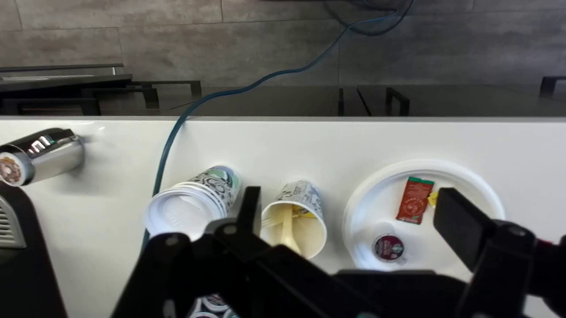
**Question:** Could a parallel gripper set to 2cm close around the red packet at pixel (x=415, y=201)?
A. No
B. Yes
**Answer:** A

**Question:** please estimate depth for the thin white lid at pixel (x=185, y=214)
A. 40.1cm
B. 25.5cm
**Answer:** A

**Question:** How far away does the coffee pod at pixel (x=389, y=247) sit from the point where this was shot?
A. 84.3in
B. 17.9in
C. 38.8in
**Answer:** B

